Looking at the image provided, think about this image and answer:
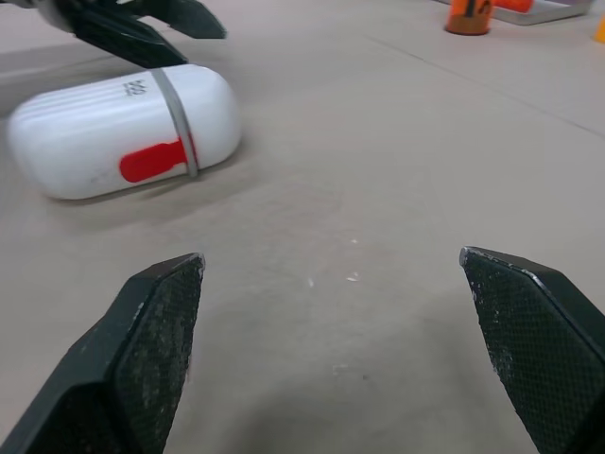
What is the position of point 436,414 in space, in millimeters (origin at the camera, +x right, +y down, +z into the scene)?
(35, 50, 97)

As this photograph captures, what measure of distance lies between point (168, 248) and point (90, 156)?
0.057m

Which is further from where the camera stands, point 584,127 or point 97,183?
point 584,127

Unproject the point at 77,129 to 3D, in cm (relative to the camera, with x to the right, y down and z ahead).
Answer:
(-10.1, -4.4, 16.3)

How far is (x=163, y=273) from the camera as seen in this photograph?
7.6 cm

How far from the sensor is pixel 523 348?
0.242ft

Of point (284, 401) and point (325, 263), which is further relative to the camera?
point (325, 263)

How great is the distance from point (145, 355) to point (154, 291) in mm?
12

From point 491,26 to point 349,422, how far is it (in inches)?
18.73

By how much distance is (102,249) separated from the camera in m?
0.156

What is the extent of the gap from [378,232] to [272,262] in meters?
0.047

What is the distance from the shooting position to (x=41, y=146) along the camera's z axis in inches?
6.28

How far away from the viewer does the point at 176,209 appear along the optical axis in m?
0.175

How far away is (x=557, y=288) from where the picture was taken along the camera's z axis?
0.225 feet

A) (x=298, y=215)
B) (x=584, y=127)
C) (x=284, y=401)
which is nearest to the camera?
(x=284, y=401)

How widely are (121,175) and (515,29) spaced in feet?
1.464

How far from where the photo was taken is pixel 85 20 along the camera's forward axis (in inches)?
9.04

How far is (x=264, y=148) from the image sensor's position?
21.7 cm

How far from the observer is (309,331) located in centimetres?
12.2

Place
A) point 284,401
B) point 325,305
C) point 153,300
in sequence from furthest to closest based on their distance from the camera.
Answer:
point 325,305
point 284,401
point 153,300

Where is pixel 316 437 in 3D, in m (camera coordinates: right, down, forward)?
(0.003, 0.055, 0.097)

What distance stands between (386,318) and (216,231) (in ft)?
0.267

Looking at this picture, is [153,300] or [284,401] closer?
[153,300]
